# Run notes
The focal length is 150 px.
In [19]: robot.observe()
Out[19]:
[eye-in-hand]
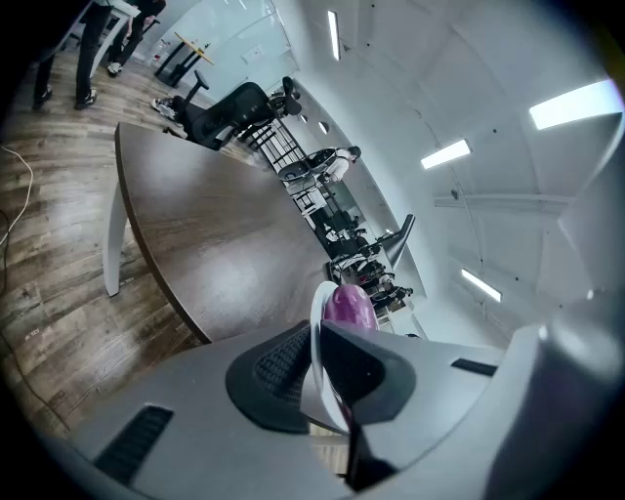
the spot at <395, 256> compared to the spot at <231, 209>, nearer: The spot at <231, 209>.
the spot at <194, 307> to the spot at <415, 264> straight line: 515.2 centimetres.
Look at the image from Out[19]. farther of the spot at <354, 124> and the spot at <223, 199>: The spot at <354, 124>.
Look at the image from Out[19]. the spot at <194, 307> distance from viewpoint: 14.3 centimetres.
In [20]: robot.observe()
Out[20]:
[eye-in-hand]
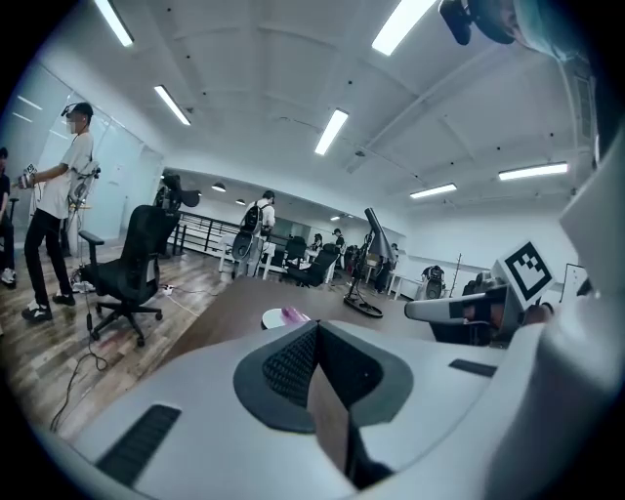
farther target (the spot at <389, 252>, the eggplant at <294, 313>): The spot at <389, 252>.
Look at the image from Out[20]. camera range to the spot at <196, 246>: 348.2 centimetres.
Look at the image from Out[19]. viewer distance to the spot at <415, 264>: 407.7 centimetres.
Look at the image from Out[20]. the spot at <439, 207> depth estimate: 377.0 centimetres.
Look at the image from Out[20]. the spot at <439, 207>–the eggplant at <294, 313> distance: 546.0 centimetres.
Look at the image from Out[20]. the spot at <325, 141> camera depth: 240.5 centimetres.
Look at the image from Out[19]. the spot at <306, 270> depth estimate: 51.1 centimetres.
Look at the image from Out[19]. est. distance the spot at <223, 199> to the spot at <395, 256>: 67.8 centimetres.
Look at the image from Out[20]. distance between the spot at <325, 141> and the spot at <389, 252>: 269.1 centimetres.
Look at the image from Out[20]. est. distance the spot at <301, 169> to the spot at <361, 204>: 214.3 centimetres.
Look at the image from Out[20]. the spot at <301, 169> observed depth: 391.8 centimetres.
